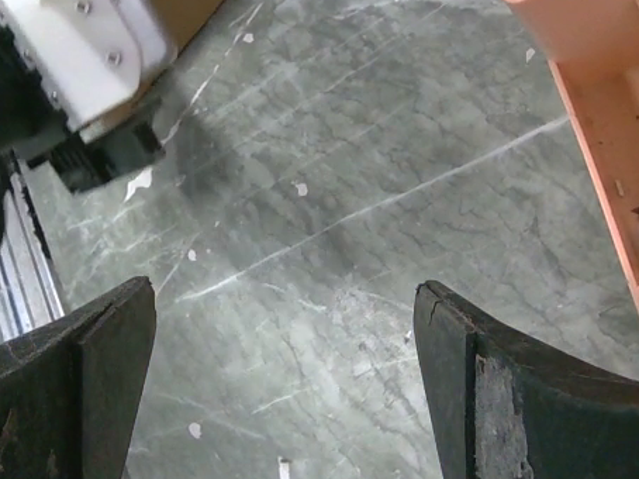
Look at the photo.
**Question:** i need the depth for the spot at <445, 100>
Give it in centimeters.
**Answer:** 25.8

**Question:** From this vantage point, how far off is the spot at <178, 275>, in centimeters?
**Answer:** 35.8

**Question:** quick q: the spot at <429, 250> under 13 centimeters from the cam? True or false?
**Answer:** False

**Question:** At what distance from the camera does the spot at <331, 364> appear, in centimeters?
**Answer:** 28.1

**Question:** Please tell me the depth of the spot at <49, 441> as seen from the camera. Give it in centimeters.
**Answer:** 9.1

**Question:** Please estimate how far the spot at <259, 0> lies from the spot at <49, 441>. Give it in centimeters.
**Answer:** 30.9

